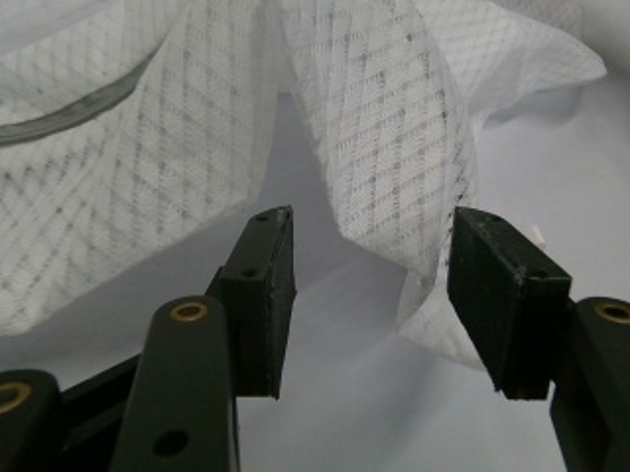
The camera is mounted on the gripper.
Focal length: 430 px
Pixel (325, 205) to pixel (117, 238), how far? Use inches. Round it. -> 3 in
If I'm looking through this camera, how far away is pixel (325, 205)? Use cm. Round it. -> 19 cm
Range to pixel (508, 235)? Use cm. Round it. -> 9 cm
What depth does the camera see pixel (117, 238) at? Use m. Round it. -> 0.14 m
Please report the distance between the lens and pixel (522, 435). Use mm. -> 176 mm
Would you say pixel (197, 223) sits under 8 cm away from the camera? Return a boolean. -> false
